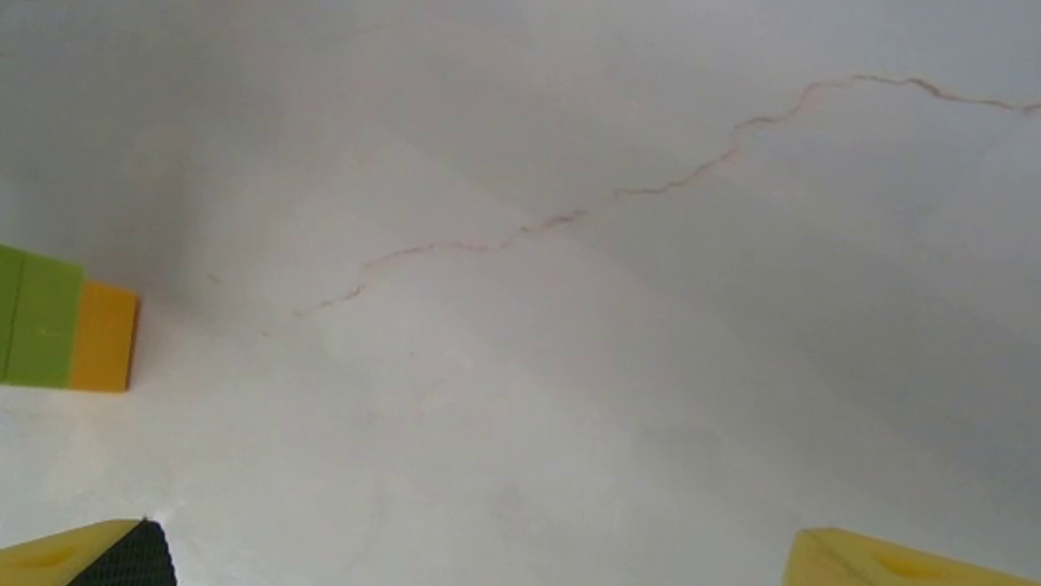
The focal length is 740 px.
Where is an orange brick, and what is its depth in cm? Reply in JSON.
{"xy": [103, 337], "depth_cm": 21.5}
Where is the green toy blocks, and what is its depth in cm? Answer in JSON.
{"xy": [0, 334], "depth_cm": 17.3}
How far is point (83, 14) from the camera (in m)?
0.265
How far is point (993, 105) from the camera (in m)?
0.180
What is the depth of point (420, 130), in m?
0.219
